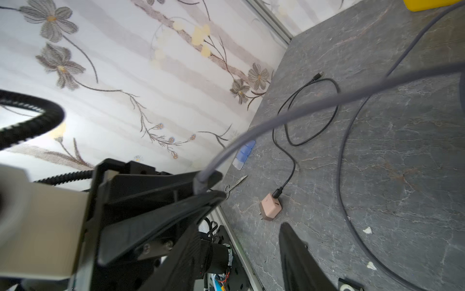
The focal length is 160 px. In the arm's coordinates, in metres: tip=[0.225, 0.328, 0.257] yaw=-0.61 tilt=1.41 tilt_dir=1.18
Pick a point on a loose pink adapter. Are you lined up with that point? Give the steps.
Loose pink adapter: pixel (271, 207)
Where the gripper would land, going straight down: (405, 288)
Gap right in the picture: about -0.157 m
Gap up in the picture: about 0.149 m
Picture right, in the arm's axes = (cos(yaw), sin(yaw)) = (cos(-0.61), sin(-0.61)) = (0.820, -0.573)
Picture up, in the arm's axes = (-sin(yaw), cos(yaw)) = (0.573, 0.820)
Move = gap right * picture right + gap up * picture up = -0.157 * (0.820, -0.573) + 0.149 * (0.573, 0.820) = (-0.043, 0.212) m
Goal = tip + move = (0.225, 0.328) + (-0.043, 0.212) = (0.182, 0.540) m
Distance to move = sqrt((-0.043)^2 + 0.212^2) = 0.216 m
Lined up (within 0.02 m)? 0.216 >= 0.02, so no
